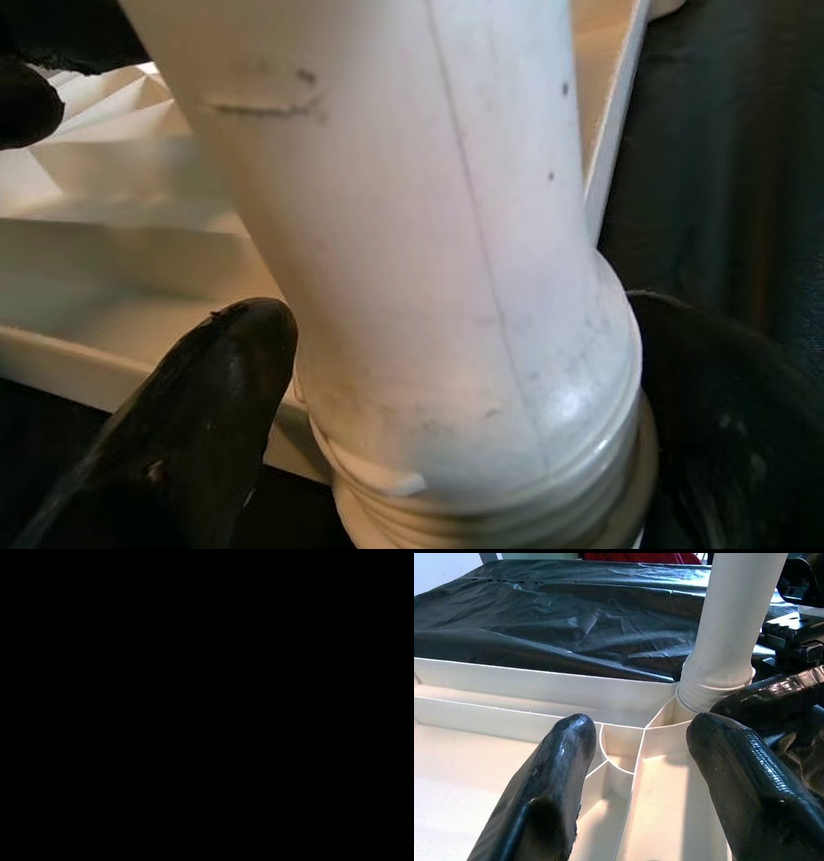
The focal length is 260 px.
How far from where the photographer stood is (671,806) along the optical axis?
150mm

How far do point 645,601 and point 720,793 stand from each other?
0.380m

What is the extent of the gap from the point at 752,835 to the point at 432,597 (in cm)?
59.2

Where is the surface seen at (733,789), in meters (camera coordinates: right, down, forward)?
(0.029, 0.021, 0.067)

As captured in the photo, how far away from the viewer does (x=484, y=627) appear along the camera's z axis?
0.340 meters

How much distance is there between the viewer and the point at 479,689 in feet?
0.784

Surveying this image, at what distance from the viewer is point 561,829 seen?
0.061 meters

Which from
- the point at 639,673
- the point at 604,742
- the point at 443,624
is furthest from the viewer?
the point at 443,624

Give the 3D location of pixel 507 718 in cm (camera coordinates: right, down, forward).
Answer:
(-9.0, 0.7, 20.1)

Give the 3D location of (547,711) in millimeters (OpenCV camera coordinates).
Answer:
(-66, 2, 225)

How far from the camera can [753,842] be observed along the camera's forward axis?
61 millimetres

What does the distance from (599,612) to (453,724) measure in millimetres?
247

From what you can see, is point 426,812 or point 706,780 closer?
point 706,780

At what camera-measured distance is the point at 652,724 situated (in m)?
0.179

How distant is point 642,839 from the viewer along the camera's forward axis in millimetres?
137

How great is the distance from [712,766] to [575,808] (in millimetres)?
43

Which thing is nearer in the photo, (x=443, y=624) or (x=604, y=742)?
(x=604, y=742)

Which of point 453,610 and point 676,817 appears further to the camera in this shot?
point 453,610

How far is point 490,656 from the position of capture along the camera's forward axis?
28.8 centimetres

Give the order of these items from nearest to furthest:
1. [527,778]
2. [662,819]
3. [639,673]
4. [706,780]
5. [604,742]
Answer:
[527,778], [706,780], [662,819], [604,742], [639,673]

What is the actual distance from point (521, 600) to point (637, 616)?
7.68 inches

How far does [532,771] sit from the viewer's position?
0.208 ft
